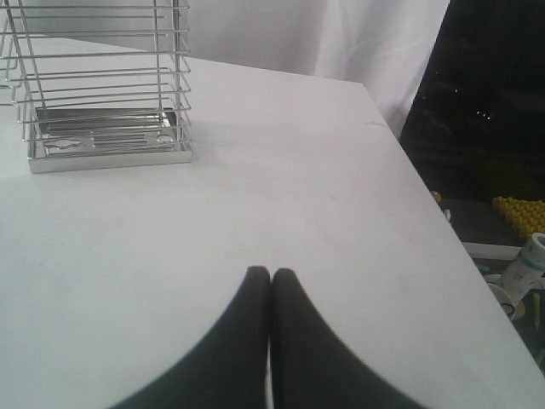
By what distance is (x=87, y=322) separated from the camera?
0.268 metres

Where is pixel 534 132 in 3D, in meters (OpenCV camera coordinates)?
(0.698, -0.145, 1.127)

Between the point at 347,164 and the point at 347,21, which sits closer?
the point at 347,164

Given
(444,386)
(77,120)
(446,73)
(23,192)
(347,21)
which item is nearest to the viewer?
(444,386)

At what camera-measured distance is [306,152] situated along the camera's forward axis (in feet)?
1.565

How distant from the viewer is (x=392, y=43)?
0.723 metres

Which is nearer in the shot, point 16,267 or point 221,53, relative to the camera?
point 16,267

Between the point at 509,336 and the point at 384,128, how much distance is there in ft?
1.005

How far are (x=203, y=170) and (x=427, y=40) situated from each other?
0.507 m

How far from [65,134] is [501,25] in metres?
0.878

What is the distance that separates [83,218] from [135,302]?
98 millimetres

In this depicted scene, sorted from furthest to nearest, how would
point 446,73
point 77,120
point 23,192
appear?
point 446,73, point 77,120, point 23,192

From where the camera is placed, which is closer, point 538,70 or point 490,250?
point 490,250

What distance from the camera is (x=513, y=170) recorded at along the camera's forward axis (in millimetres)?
1190

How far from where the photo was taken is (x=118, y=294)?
0.288m

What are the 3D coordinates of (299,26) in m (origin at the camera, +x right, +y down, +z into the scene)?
(0.046, -0.266, 0.702)

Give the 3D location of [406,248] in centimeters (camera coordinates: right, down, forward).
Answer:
(11.7, 5.3, 36.7)

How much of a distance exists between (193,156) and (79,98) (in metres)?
0.173

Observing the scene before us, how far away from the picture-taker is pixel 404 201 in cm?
42.5

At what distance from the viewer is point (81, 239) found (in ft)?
1.062

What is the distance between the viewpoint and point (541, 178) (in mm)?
1213

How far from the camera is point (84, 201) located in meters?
0.359

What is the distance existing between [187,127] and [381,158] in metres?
0.229
